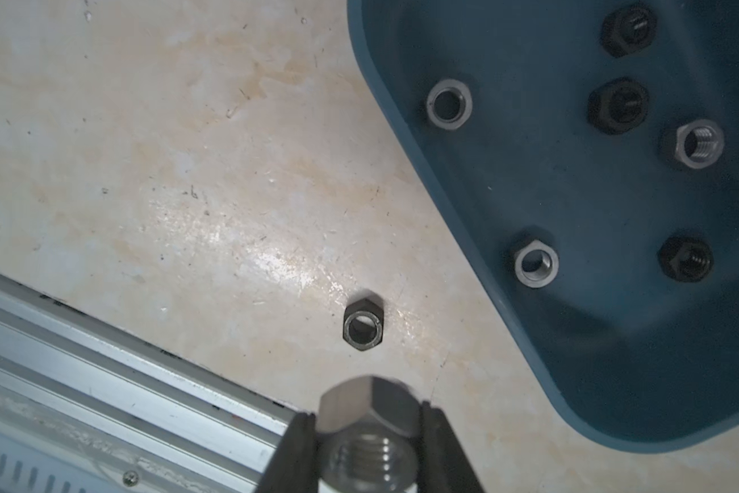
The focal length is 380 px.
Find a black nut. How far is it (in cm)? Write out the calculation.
Pixel: (627, 33)
Edge pixels: (619, 8), (636, 51)
Size in the image = √((636 - 619)² + (51 - 8)²) = 46 px
Actual size ≈ 2.2 cm
Distance from the camera = focal length · actual size / size in the image = 380 · 2.2 / 46 = 18.2 cm
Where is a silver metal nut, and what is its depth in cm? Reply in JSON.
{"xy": [449, 104], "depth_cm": 20.7}
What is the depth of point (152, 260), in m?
0.234
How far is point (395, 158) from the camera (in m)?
0.217
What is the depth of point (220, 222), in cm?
22.8
